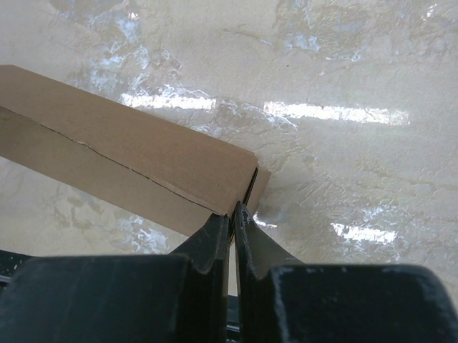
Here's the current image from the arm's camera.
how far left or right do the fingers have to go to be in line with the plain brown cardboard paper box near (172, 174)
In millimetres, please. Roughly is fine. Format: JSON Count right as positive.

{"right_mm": -30}

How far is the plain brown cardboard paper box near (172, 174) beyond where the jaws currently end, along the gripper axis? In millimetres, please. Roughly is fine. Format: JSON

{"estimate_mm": 11}

